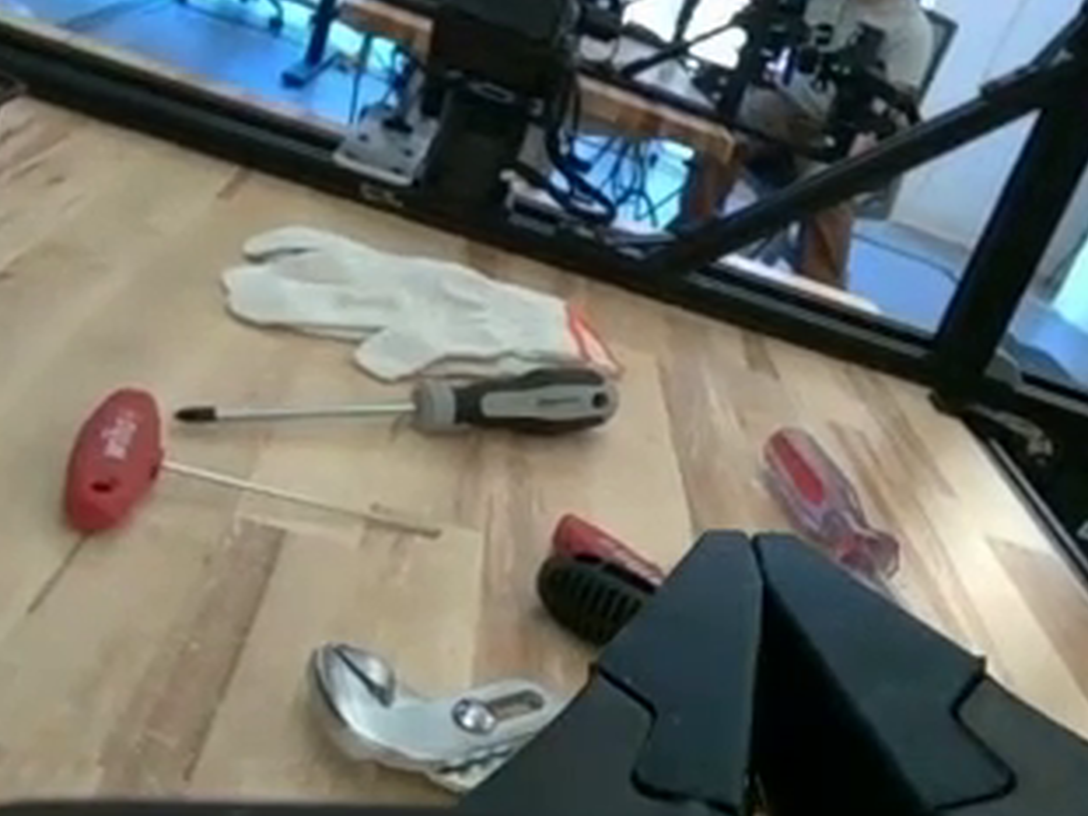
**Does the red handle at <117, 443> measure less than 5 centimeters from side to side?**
yes

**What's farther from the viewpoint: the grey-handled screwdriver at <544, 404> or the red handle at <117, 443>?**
The grey-handled screwdriver, by depth.

